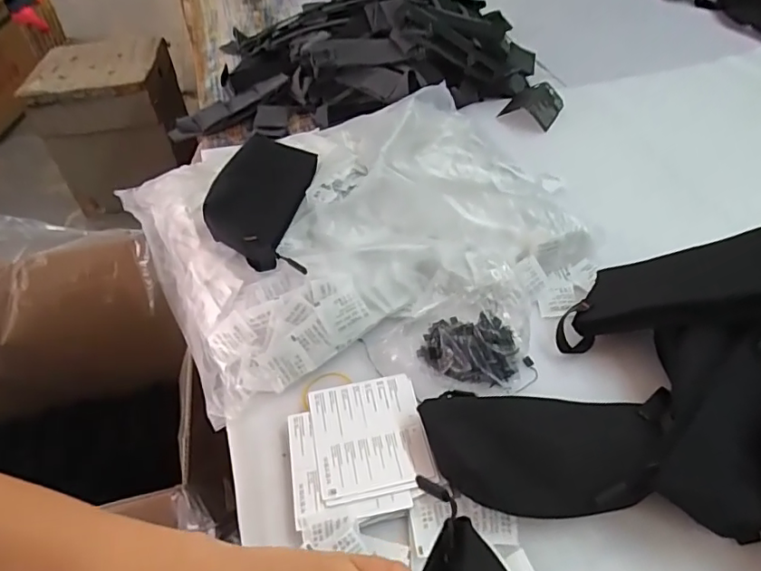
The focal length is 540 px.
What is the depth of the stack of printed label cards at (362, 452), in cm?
44.7
